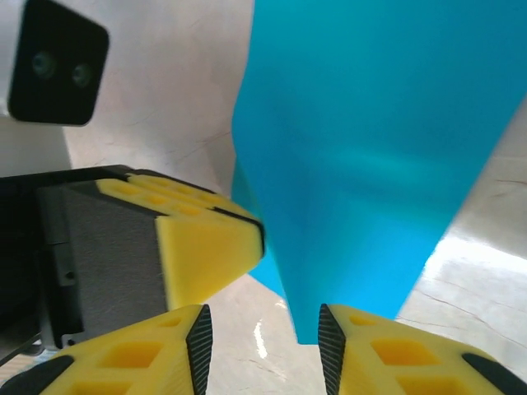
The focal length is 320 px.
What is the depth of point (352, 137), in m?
0.12
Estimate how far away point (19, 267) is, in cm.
10.8
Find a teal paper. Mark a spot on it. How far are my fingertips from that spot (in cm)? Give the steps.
Where the fingertips would meet: at (264, 320), depth ≈ 9.3 cm
Teal paper: at (375, 106), depth ≈ 11.0 cm
Forward = object depth - fingertip depth = 11.0 - 9.3 = 1.7 cm
Right of the fingertips ≈ 3.8 cm
Down from the fingertips ≈ -6.7 cm
Straight-line distance = √(forward² + right² + down²) = √(1.7² + 3.8² + (-6.7)²) = 7.9 cm
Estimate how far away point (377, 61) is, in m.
0.10
